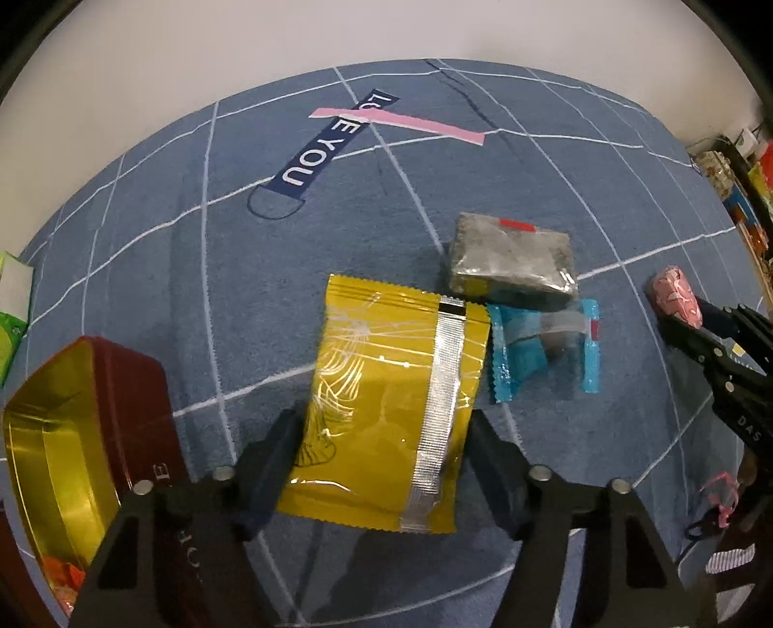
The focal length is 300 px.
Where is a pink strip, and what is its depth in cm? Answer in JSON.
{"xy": [374, 114], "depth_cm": 18.0}
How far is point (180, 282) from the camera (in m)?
0.14
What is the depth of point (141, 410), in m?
0.10
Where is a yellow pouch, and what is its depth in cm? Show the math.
Position in the image: (401, 354)
Endpoints: (312, 394), (468, 423)
Span in pixels = √((468 - 312)² + (423 - 394)²) = 159 px
Actual span ≈ 5.9 cm
Depth = focal length × actual span / span in pixels = 300 × 5.9 / 159 = 11.1 cm
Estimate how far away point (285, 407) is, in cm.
12.2
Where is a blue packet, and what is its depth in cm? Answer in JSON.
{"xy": [524, 336], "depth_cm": 11.1}
